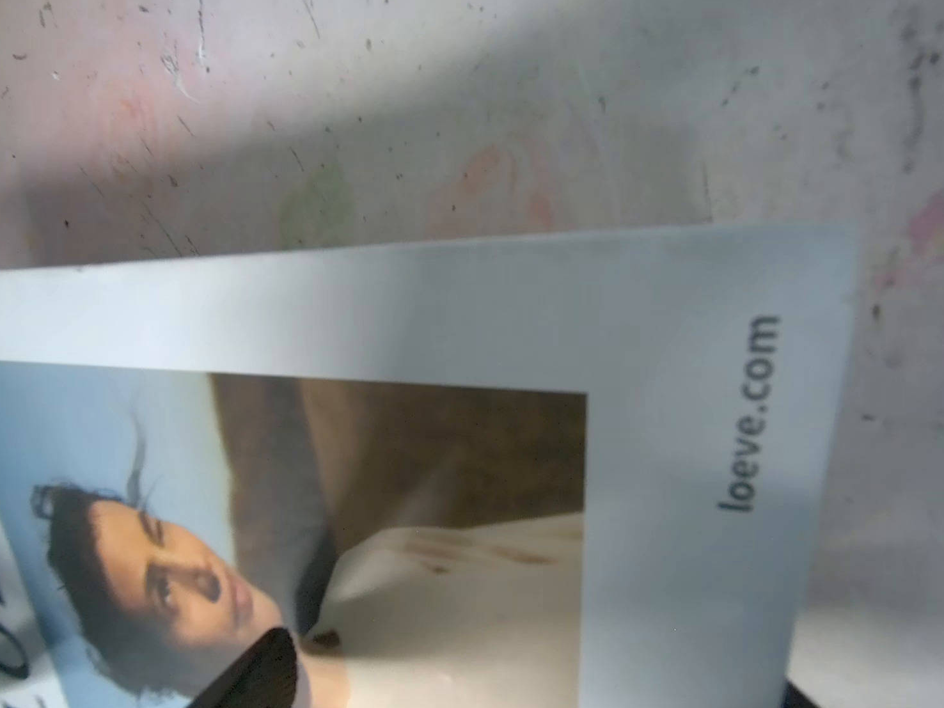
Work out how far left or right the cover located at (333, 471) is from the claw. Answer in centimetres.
left: 2.7 centimetres

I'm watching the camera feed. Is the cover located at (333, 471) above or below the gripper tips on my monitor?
above

